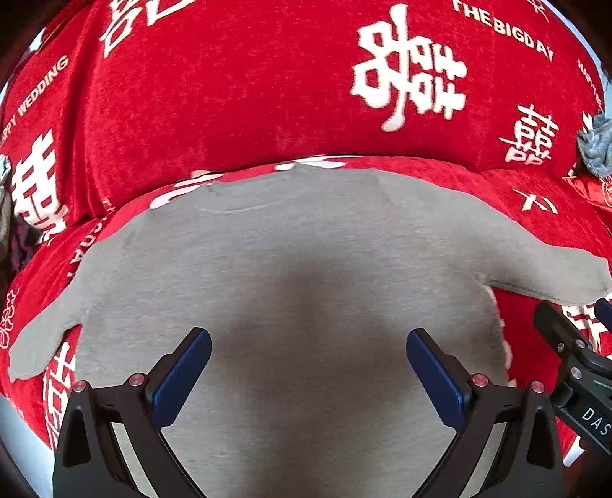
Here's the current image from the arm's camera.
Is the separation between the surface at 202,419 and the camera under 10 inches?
yep
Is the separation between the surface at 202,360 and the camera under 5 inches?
yep
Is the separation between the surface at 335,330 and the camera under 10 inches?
yep
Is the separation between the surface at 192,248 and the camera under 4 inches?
nope
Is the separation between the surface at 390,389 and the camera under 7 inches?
yep
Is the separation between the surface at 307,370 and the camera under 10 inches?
yep
